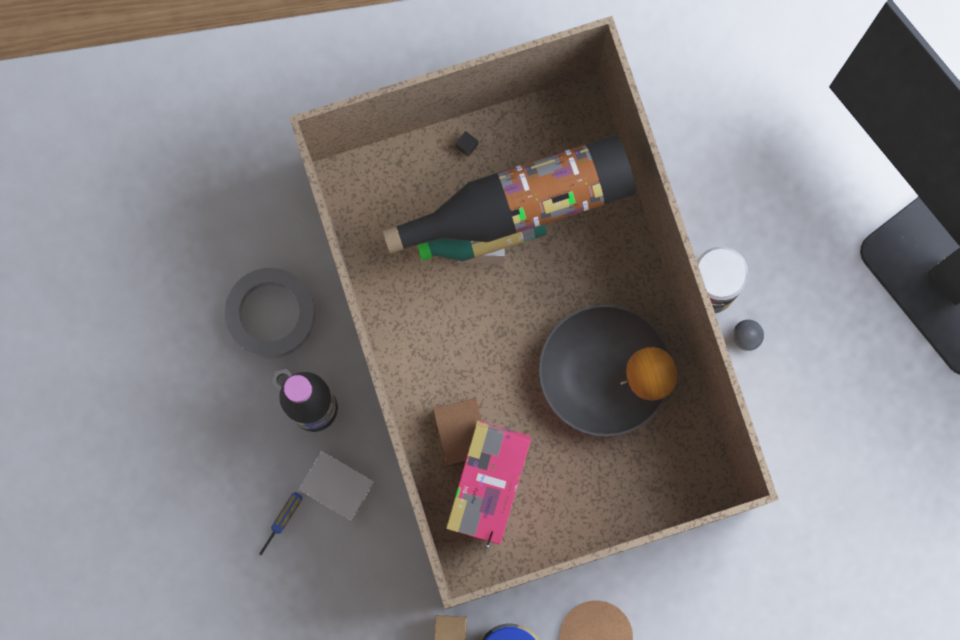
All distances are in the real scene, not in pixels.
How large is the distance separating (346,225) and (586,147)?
35.5cm

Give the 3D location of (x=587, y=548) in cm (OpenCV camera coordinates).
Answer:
(13.4, 28.5, 246.7)

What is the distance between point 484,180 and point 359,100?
6.88 inches

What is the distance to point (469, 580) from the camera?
246.1 cm

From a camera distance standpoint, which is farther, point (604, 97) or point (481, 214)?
point (604, 97)

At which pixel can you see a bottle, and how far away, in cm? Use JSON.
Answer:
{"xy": [308, 401], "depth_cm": 230.0}

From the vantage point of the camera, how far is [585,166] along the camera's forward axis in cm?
233.2

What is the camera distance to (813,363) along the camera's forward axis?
8.212ft

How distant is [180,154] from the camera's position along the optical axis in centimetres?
254.1

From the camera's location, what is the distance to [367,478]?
2.462m

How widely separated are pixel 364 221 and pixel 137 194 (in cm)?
29.3

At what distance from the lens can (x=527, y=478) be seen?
2.479 meters

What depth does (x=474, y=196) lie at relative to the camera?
2.333 meters

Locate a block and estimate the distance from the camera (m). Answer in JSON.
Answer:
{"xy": [467, 143], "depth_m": 2.519}

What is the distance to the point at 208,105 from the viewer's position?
2551 millimetres

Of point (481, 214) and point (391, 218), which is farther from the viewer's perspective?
point (391, 218)

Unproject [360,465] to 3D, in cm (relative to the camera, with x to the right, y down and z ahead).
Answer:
(-15.0, 18.2, 248.4)

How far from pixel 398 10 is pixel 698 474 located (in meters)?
0.711
